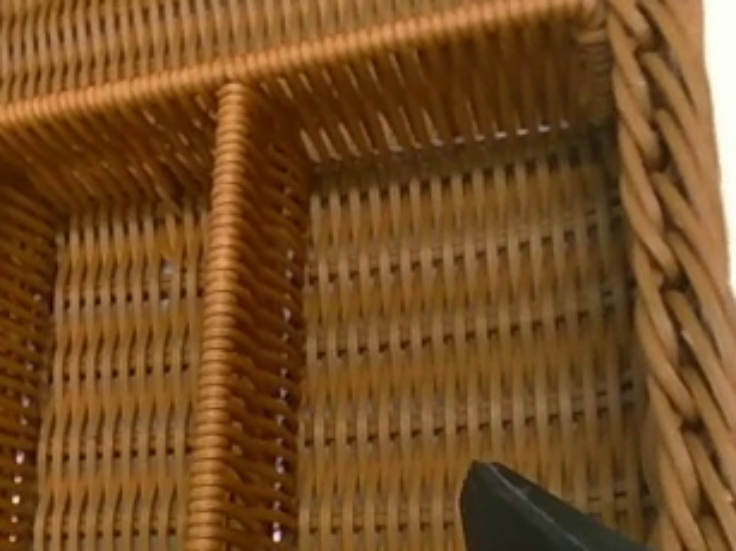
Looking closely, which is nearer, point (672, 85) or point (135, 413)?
point (672, 85)

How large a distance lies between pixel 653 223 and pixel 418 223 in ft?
0.27

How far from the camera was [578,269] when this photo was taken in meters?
0.25

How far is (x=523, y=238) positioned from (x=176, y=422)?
0.11 meters

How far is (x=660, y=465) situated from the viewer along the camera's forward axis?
0.18 meters

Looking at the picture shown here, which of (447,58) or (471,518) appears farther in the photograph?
(447,58)

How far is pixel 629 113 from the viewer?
203 mm

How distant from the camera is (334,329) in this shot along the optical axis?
0.845ft

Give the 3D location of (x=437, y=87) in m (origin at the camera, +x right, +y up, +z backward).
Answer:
(0.016, 0.046, -0.243)

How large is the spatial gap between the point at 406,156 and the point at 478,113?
26mm

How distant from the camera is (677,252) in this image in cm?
18.9

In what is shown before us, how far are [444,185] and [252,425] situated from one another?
0.09 meters

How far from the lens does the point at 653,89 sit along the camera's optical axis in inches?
8.11

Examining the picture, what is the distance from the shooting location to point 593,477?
0.746ft

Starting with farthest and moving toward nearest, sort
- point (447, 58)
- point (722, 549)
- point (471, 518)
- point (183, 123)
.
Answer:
point (183, 123), point (447, 58), point (722, 549), point (471, 518)

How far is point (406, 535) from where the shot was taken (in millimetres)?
234

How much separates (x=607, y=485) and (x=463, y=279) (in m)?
0.07

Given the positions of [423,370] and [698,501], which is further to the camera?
[423,370]

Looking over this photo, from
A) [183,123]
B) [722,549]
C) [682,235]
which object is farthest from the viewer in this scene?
[183,123]

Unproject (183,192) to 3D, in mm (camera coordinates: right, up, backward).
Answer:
(-56, 25, -285)

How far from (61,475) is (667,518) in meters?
0.17

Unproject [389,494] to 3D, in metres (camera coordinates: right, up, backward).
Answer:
(0.005, -0.055, -0.237)

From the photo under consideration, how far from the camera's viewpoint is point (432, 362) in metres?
0.25
